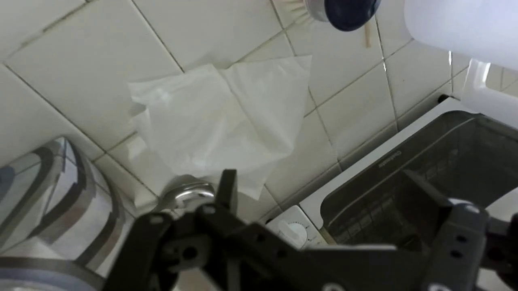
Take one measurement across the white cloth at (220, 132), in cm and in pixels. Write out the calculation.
Actual size ≈ 18.1 cm
Edge pixels: (143, 139), (301, 125)
Size in the image = √((301 − 143)² + (139 − 125)²) = 159 px
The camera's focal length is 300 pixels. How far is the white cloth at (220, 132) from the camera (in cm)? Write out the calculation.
Distance from the camera = focal length × actual size / size in the image = 300 × 18.1 / 159 = 34.2 cm
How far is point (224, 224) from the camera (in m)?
0.10
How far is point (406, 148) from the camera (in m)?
0.41
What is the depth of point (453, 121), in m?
0.42
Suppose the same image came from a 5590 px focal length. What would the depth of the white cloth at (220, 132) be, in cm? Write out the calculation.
Distance from the camera = focal length × actual size / size in the image = 5590 × 18.1 / 159 = 636.3 cm
